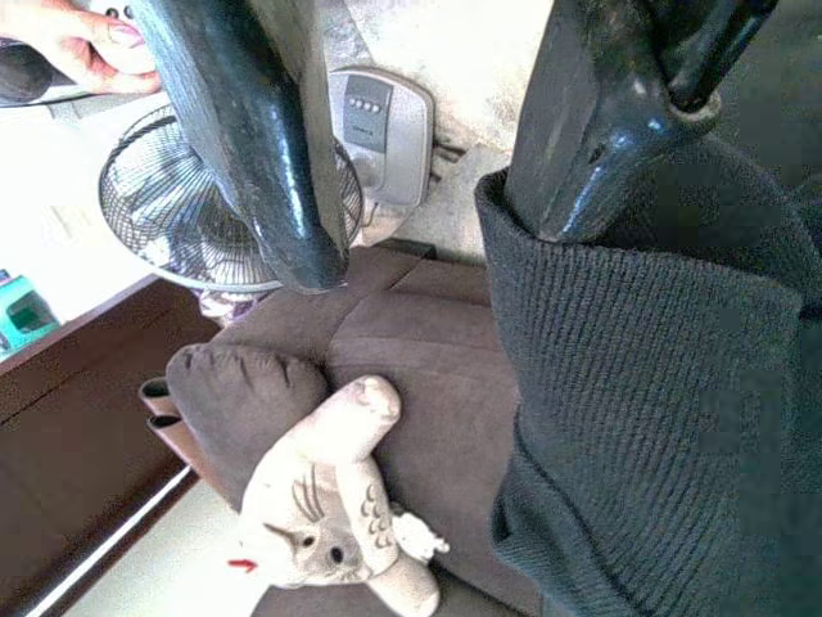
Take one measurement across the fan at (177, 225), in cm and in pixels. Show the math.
Real span ~ 25.1 cm
Edge pixels: (122, 139), (220, 291)
Span in pixels = sqrt((220 - 122)**2 + (291 - 139)**2) = 181 px
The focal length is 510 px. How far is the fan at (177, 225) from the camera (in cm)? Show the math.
Depth = focal length * real span / span in pixels = 510 * 25.1 / 181 = 70.7 cm
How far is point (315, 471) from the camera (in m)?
0.692
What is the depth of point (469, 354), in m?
0.661
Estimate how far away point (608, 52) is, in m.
0.060
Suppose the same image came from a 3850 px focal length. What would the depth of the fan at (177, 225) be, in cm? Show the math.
Depth = focal length * real span / span in pixels = 3850 * 25.1 / 181 = 533.9 cm
